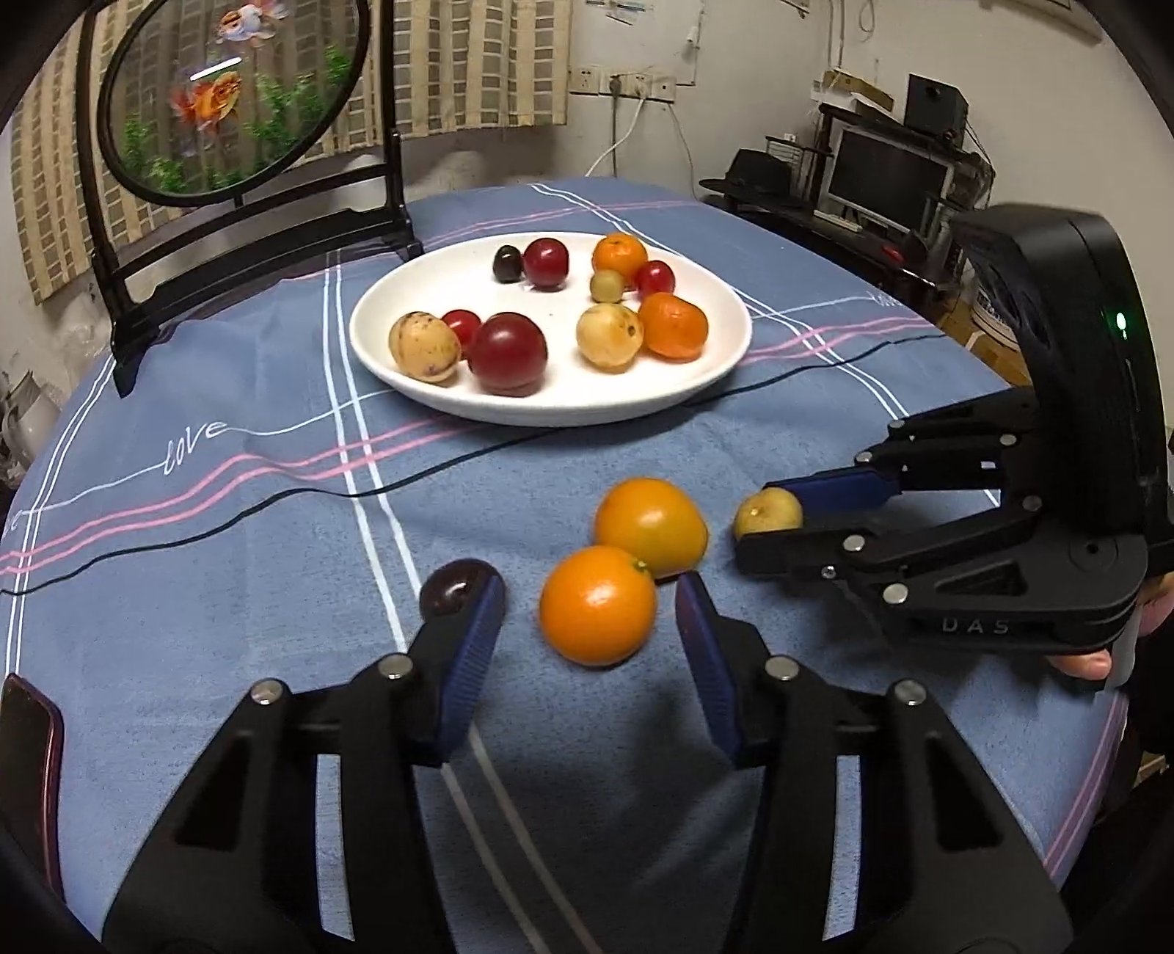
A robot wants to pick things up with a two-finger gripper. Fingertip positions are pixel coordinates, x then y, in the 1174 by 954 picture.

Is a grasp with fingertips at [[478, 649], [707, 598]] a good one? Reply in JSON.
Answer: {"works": true}

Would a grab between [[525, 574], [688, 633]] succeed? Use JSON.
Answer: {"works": true}

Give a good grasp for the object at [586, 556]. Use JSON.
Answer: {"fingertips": [[509, 610], [684, 630]]}

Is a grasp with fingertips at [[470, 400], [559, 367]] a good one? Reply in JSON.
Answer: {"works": true}

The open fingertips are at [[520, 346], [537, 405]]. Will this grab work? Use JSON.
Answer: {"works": true}

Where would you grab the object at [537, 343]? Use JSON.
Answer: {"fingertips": [[477, 418], [550, 344]]}

